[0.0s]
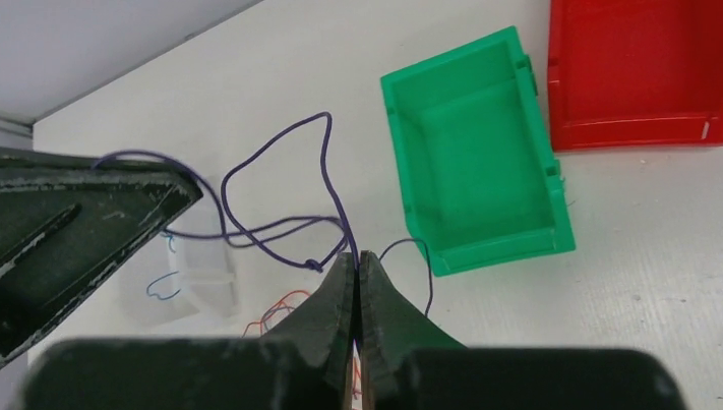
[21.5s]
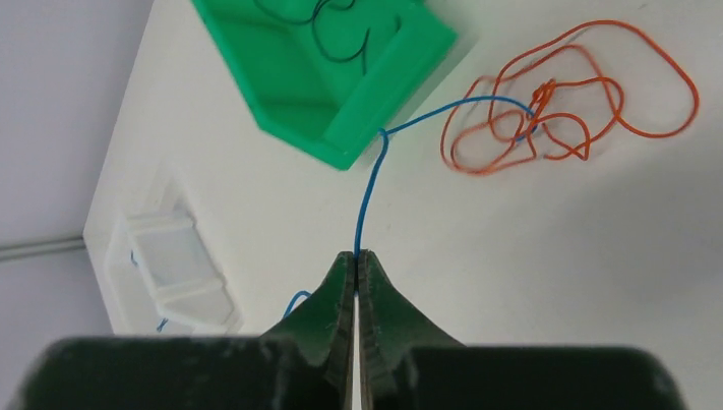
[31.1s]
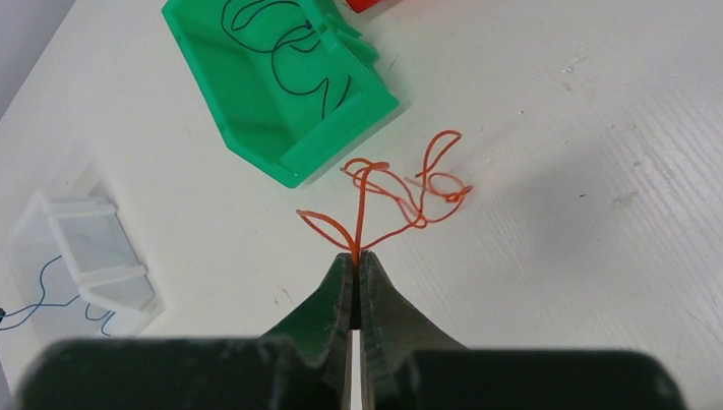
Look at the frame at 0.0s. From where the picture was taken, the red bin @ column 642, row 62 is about 37.3 cm away.
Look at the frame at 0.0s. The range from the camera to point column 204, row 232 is 51.6 cm.
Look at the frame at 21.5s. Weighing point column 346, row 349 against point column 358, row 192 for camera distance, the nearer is point column 346, row 349.
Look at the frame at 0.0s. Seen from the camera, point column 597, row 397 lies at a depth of 3.0 cm.
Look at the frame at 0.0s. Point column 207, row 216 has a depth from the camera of 53.1 cm.
